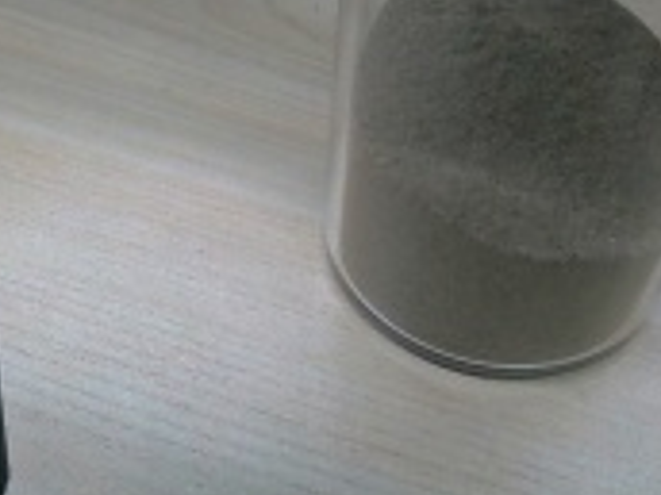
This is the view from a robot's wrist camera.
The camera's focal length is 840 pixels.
From the lens, the grey jar near 516,140 is about ninety-seven millimetres away.
Point 151,477 is at a depth of one hundred seventeen millimetres.
In camera coordinates, point 505,343 has a depth of one hundred twenty-four millimetres.
